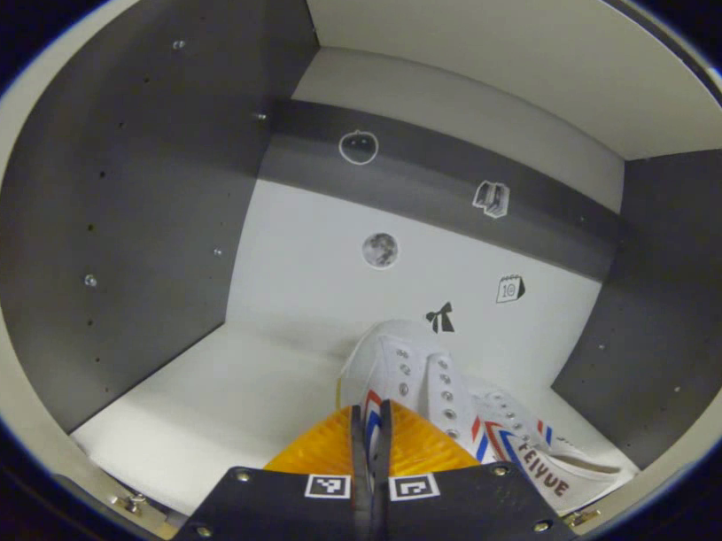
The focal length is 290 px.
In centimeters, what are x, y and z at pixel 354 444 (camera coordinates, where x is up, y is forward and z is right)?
(-7.7, 9.1, -0.3)

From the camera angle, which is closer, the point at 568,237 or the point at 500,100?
the point at 500,100

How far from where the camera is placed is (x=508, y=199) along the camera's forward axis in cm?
28.5

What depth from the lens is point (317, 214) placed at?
28.2 centimetres

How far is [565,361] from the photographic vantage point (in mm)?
342

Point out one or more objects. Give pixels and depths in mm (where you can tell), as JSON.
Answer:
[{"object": "shoe cabinet", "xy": [138, 169], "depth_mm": 114}, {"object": "white shoe", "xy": [409, 374]}, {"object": "shelf", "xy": [219, 399], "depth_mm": 200}]

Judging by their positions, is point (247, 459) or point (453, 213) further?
point (453, 213)

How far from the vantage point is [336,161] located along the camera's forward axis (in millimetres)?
267

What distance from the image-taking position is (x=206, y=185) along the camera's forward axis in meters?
0.19

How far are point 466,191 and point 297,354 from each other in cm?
28.7

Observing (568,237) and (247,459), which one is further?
(568,237)

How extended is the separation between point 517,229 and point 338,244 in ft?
0.69

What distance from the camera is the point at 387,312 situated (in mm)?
318

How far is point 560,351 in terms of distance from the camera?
34.6 centimetres

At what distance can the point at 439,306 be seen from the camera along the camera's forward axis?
31.9 centimetres

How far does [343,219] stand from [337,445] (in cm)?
23.8

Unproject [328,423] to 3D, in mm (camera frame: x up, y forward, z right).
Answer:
(-76, 107, -15)

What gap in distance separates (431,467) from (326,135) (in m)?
0.30
